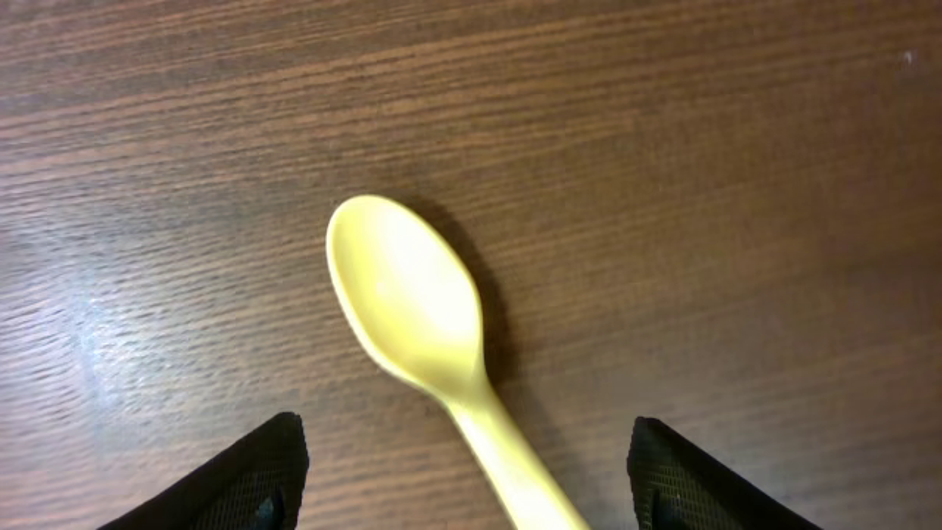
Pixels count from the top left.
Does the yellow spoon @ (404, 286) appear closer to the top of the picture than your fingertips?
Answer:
yes
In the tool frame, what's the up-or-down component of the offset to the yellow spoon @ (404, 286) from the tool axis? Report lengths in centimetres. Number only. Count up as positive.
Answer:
1.1
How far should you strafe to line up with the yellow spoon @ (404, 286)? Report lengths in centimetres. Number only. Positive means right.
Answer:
-1.7
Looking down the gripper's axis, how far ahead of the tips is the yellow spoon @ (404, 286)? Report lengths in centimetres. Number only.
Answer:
4.4
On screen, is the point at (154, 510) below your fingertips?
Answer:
yes
